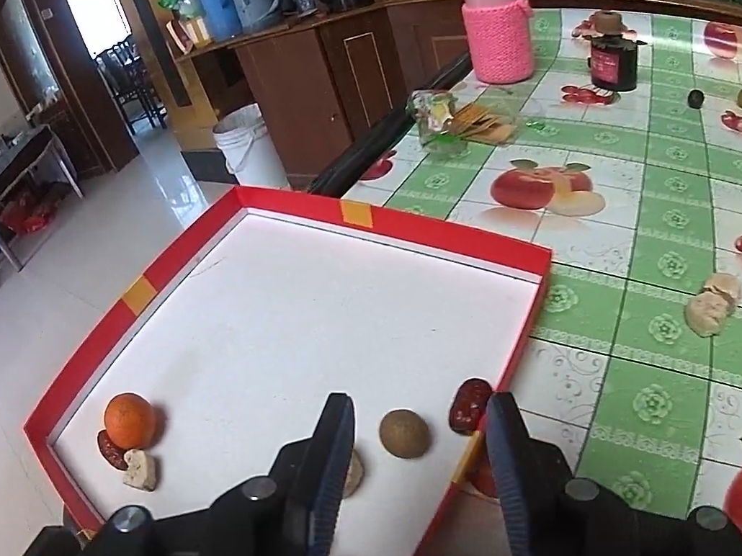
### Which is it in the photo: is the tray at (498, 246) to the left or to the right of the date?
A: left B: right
B: right

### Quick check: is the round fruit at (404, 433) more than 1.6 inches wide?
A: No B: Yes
A: No

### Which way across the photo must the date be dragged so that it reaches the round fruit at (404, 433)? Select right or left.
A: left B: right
B: right

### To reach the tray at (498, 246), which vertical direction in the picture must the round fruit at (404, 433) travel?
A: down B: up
B: up

